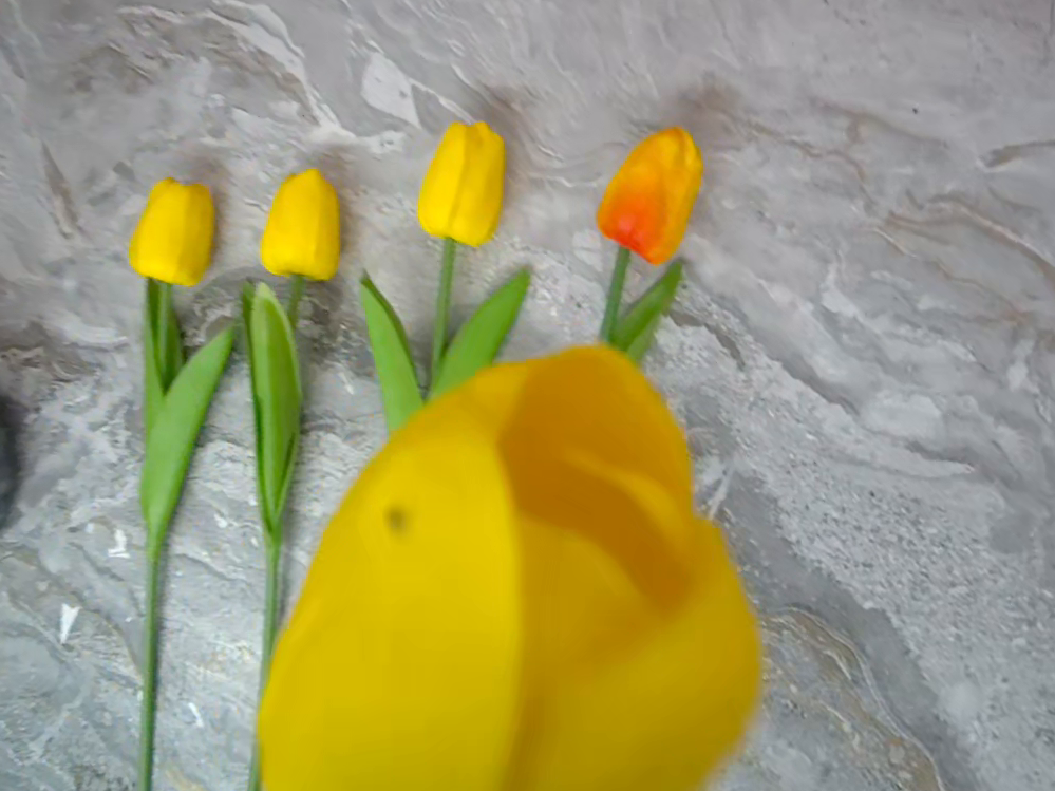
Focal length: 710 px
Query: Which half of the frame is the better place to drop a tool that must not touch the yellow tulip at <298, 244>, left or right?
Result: Right
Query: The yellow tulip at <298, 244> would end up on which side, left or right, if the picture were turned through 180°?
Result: Right
